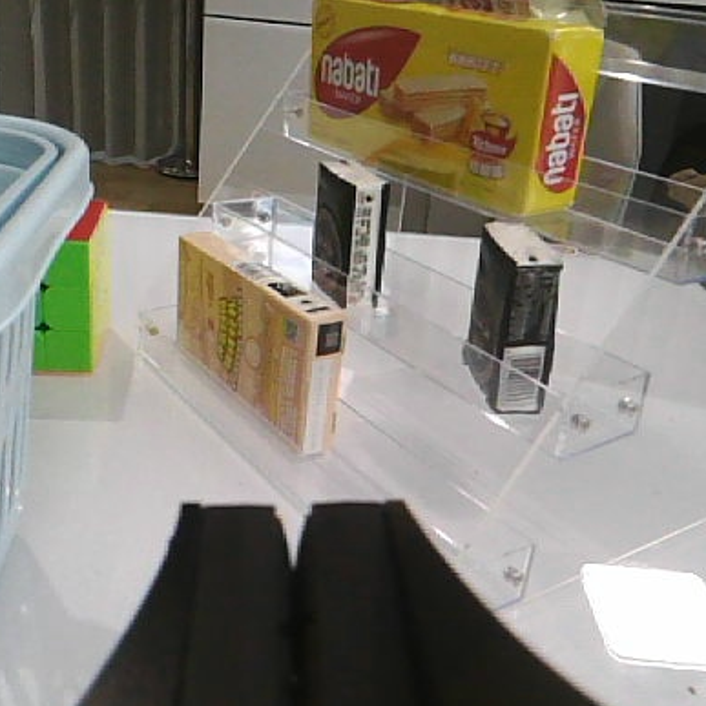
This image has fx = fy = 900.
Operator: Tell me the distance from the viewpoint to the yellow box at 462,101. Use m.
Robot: The depth is 0.472 m.
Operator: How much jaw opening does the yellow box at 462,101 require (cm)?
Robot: That'd be about 9.2 cm.
